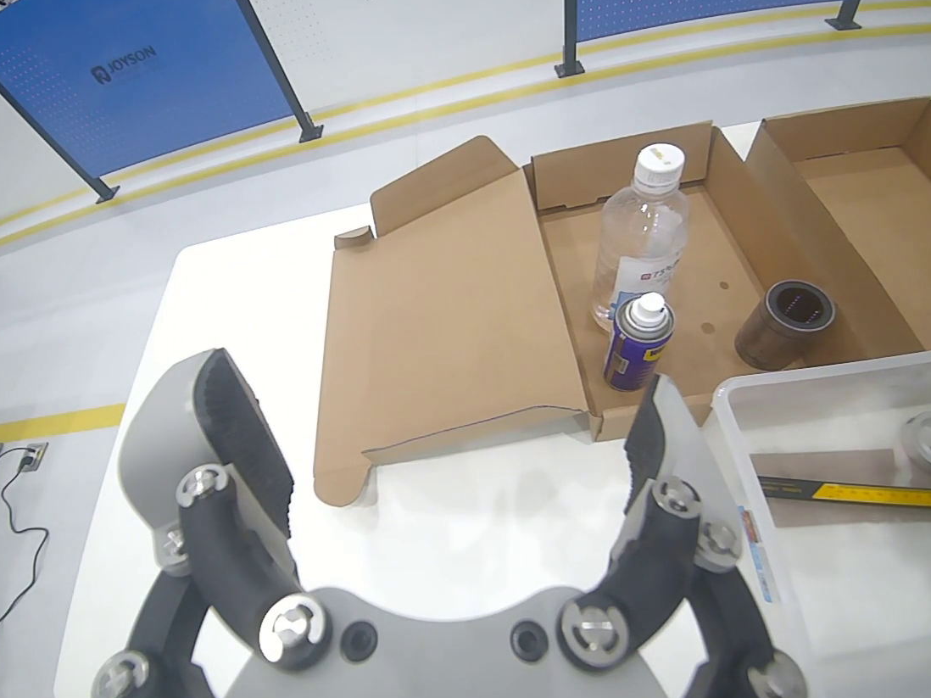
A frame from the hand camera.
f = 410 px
Input: Before the grasp: does the dark cylindrical sleeve at (783, 327) fit within a 130 mm grip aperture? True or false?
Output: True.
Input: Length of the dark cylindrical sleeve at (783, 327)?
Output: 83 mm.
Input: Quick one: depth of the spray can at (638, 348)?
Output: 316 mm.
